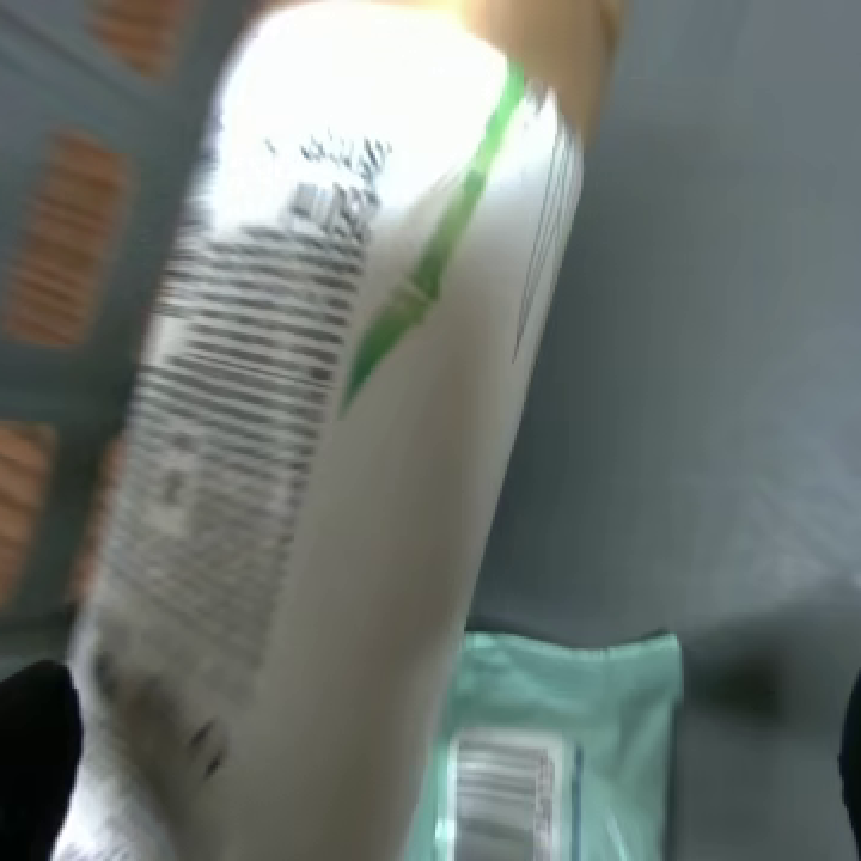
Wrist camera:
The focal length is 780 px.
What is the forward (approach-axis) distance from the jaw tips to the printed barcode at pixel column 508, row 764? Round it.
Approx. 1 centimeter.
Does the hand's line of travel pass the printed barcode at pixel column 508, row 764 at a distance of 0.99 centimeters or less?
No
